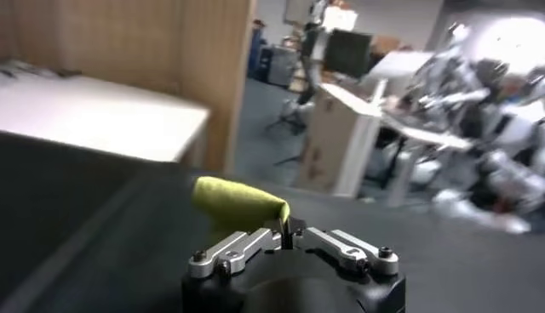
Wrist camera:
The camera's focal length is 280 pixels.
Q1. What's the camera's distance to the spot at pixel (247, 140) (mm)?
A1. 3017 mm

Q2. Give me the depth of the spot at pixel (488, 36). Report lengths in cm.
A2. 641.9 cm

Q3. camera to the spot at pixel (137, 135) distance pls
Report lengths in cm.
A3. 77.2 cm

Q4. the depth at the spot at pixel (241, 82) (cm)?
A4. 105.2 cm

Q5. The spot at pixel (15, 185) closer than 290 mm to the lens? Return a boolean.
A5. false

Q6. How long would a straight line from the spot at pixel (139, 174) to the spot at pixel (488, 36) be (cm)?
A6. 836.4 cm

